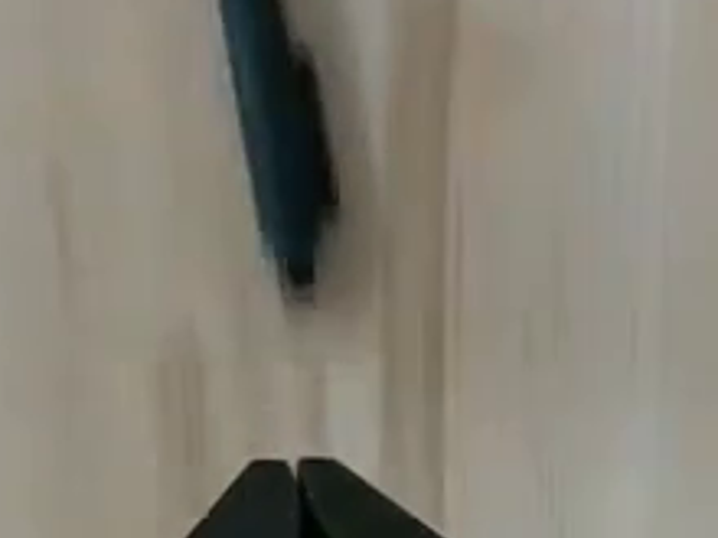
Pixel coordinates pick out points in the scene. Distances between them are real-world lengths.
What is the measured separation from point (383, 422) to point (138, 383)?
44 millimetres

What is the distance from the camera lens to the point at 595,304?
0.589ft

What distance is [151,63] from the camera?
17.9cm

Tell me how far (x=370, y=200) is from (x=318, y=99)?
0.062 ft

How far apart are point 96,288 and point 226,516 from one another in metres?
0.10

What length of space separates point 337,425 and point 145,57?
0.234ft

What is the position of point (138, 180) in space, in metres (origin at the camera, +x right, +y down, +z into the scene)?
(-0.039, -0.015, 0.182)

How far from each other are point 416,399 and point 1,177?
0.271ft

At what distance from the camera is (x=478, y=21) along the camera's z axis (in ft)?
0.58

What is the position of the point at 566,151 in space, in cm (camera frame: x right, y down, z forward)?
(3.2, -1.9, 17.7)

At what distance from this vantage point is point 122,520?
189mm

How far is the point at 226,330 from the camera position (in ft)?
0.60

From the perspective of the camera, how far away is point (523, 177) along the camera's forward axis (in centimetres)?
17.8

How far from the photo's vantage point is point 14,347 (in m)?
0.19

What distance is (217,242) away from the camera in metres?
0.18

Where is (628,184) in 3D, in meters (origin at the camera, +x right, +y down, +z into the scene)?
(0.042, -0.013, 0.177)

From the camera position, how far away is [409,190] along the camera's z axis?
179 mm
